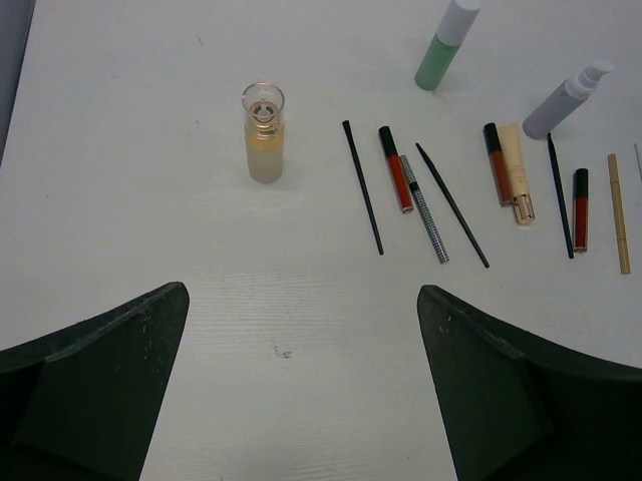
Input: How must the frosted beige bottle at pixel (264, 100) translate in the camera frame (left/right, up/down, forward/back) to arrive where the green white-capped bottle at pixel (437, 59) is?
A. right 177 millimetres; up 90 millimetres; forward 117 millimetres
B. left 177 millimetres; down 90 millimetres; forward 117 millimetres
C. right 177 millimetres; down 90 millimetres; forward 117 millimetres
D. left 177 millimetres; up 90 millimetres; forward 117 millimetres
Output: A. right 177 millimetres; up 90 millimetres; forward 117 millimetres
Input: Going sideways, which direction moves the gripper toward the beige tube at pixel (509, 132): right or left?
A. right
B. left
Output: A. right
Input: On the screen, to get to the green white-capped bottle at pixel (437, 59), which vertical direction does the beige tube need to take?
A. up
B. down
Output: A. up
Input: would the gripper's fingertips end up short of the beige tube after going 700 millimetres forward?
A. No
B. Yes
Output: A. No
